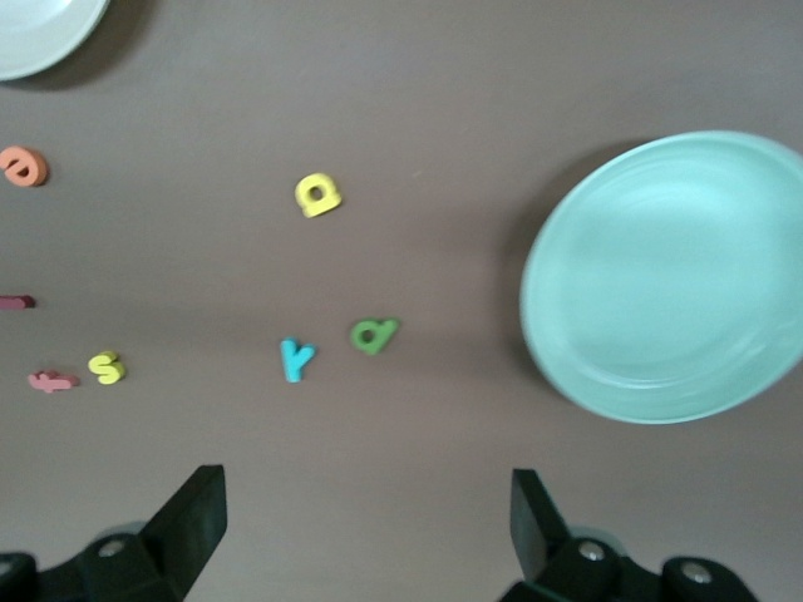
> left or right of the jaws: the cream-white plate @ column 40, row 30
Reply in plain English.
Left, I think.
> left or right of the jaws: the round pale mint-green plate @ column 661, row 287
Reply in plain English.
Right, I think.
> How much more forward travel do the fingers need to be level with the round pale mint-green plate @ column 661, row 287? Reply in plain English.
Something like 0.176 m.
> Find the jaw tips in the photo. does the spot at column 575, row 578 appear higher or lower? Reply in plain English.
The spot at column 575, row 578 is lower in the photo.
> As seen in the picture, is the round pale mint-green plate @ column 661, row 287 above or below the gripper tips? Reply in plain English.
The round pale mint-green plate @ column 661, row 287 appears above the gripper tips in the picture.
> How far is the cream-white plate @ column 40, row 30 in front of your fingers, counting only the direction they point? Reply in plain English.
Approx. 0.153 m.
